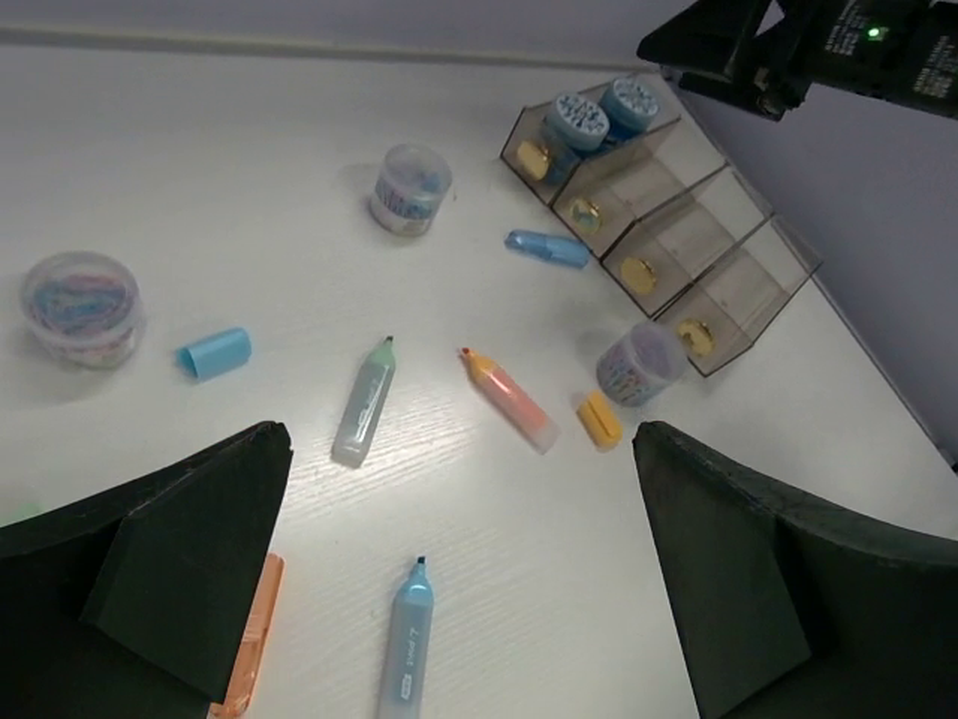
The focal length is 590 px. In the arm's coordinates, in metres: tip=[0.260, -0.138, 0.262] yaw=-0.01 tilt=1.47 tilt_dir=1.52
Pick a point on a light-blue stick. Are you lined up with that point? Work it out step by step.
Light-blue stick: pixel (404, 637)
Spot straight below the gripper: (319, 609)
Error right in the picture ≈ 0.050 m
Error up in the picture ≈ -0.014 m
Picture right, in the arm's axes = (cos(yaw), sin(yaw)) = (cos(-0.01), sin(-0.01)) = (1.000, -0.010)
Picture up, in the arm's axes = (-sin(yaw), cos(yaw)) = (0.010, 1.000)
Move = error right × picture right + error up × picture up = 0.050 × (1.000, -0.010) + (-0.014) × (0.010, 1.000) = (0.050, -0.015) m
Target = tip + move = (0.260, -0.138) + (0.050, -0.015) = (0.310, -0.153) m
Distance to move = √(0.050² + (-0.015)²) = 0.052 m
Lined up (within 0.02 m)? 0.052 ≥ 0.02, so no
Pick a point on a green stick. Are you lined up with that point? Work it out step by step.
Green stick: pixel (364, 400)
Spot straight below the gripper: (319, 609)
Error right in the picture ≈ 0.010 m
Error up in the picture ≈ 0.136 m
Picture right, in the arm's axes = (cos(yaw), sin(yaw)) = (cos(-0.01), sin(-0.01)) = (1.000, -0.010)
Picture up, in the arm's axes = (-sin(yaw), cos(yaw)) = (0.010, 1.000)
Move = error right × picture right + error up × picture up = 0.010 × (1.000, -0.010) + 0.136 × (0.010, 1.000) = (0.011, 0.136) m
Target = tip + move = (0.260, -0.138) + (0.011, 0.136) = (0.271, -0.002) m
Distance to move = √(0.011² + 0.136²) = 0.136 m
Lined up (within 0.02 m)? 0.136 ≥ 0.02, so no
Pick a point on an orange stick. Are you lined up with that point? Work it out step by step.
Orange stick: pixel (508, 400)
Spot straight below the gripper: (319, 609)
Error right in the picture ≈ 0.120 m
Error up in the picture ≈ 0.158 m
Picture right, in the arm's axes = (cos(yaw), sin(yaw)) = (cos(-0.01), sin(-0.01)) = (1.000, -0.010)
Picture up, in the arm's axes = (-sin(yaw), cos(yaw)) = (0.010, 1.000)
Move = error right × picture right + error up × picture up = 0.120 × (1.000, -0.010) + 0.158 × (0.010, 1.000) = (0.122, 0.157) m
Target = tip + move = (0.260, -0.138) + (0.122, 0.157) = (0.382, 0.019) m
Distance to move = √(0.122² + 0.157²) = 0.199 m
Lined up (within 0.02 m)? 0.199 ≥ 0.02, so no
